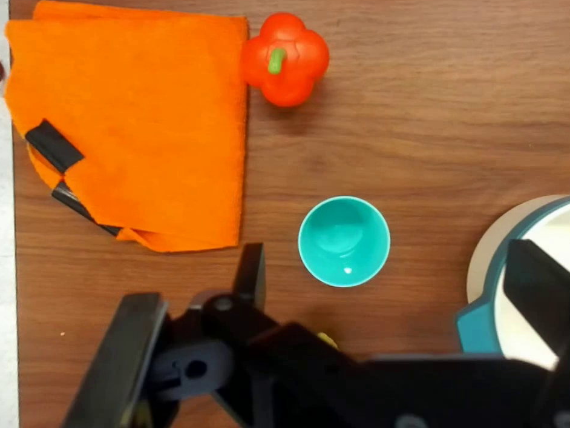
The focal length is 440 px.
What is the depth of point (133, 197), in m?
0.30
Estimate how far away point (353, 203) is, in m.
0.30
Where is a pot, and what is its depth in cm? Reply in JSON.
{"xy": [482, 267], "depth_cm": 28.1}
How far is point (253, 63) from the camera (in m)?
0.24
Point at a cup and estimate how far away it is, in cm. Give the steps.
Pixel: (344, 242)
Edge pixels: (298, 241), (390, 241)
Size in pixels = 390 − 298 = 92 px
True size ≈ 6.1 cm
Depth = focal length × true size ÷ size in pixels = 440 × 6.1 ÷ 92 = 29.2 cm
